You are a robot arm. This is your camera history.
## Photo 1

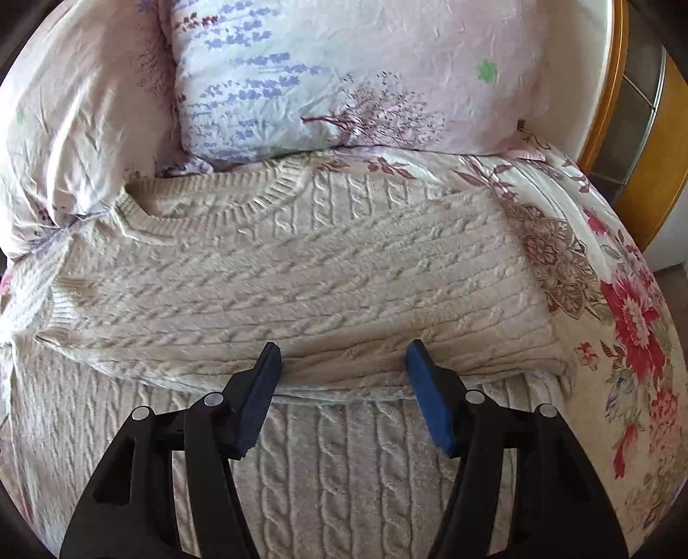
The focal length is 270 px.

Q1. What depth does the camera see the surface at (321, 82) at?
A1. 17.4 centimetres

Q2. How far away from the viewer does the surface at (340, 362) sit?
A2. 12.1 centimetres

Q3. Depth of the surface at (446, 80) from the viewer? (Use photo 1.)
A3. 16.6 centimetres

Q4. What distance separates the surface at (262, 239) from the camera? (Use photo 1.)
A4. 18.0 centimetres

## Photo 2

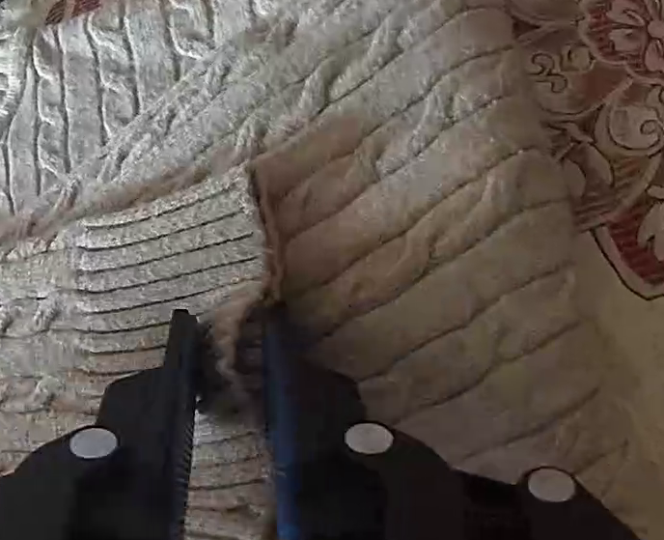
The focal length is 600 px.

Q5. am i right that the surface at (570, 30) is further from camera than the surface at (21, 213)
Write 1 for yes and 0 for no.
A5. 0

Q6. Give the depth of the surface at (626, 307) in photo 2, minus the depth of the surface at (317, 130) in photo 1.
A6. -10.8 centimetres

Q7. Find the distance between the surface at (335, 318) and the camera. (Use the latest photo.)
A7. 11.5 centimetres

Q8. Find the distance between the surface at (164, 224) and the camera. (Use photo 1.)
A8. 19.9 centimetres

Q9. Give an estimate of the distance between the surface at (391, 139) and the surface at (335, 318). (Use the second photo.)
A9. 3.8 centimetres

